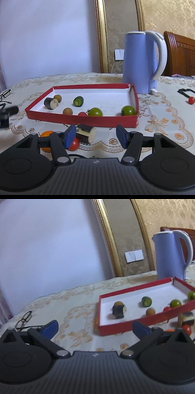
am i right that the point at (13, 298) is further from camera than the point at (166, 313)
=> yes
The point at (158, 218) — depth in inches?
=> 33.5
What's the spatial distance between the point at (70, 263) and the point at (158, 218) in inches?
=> 41.5
